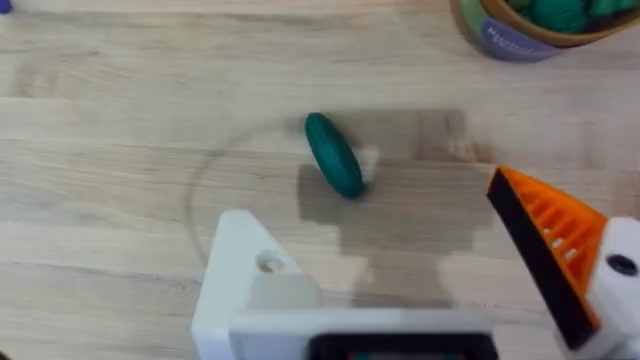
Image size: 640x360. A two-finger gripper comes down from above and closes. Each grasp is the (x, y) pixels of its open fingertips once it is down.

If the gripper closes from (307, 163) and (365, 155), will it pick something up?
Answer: Yes

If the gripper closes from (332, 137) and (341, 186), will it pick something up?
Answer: No

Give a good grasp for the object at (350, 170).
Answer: [[309, 168], [360, 143]]

